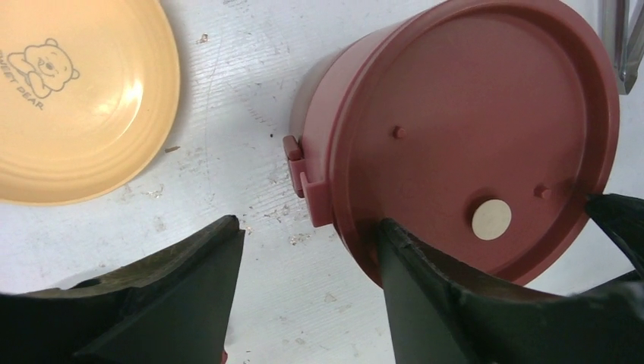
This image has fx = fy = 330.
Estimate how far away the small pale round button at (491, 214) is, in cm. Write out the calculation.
True size: about 2.0 cm
Endpoints: (491, 199), (491, 240)
Apparent size = 240 - 199 = 41 px
Distance = focal length * true size / apparent size = 330 * 2.0 / 41 = 16.1 cm
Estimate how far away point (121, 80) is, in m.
0.25
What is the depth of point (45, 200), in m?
0.25
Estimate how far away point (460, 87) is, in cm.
14.2
